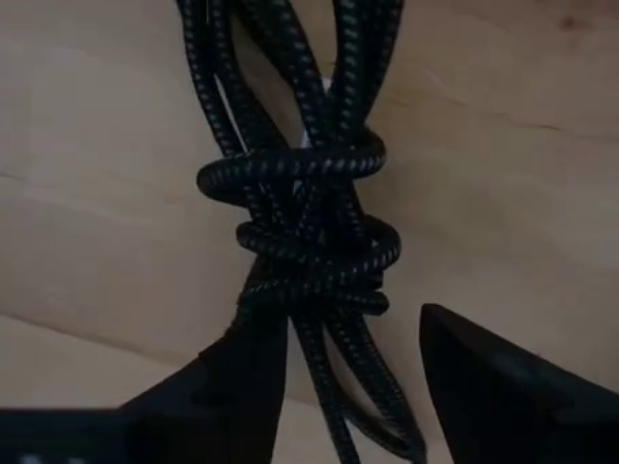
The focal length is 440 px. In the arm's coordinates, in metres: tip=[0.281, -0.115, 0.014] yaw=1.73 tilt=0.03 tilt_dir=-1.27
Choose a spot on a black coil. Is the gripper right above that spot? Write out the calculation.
Black coil: pixel (325, 249)
Going straight down, the gripper lands at: (358, 312)
Gap right in the image ~ -0.009 m
Gap up in the image ~ 0.018 m
Image right, in the arm's axes = (cos(yaw), sin(yaw)) = (cos(1.73), sin(1.73)) = (-0.159, 0.987)
Image up, in the arm's axes = (-sin(yaw), cos(yaw)) = (-0.987, -0.159)
Move = gap right * image right + gap up * image up = -0.009 * (-0.159, 0.987) + 0.018 * (-0.987, -0.159) = (-0.016, -0.012) m
New position = tip + move = (0.281, -0.115) + (-0.016, -0.012) = (0.265, -0.127) m
Distance to move = sqrt((-0.016)**2 + (-0.012)**2) = 0.02000 m
Lined up (within 0.02 m)? 0.02000 >= 0.02, so no
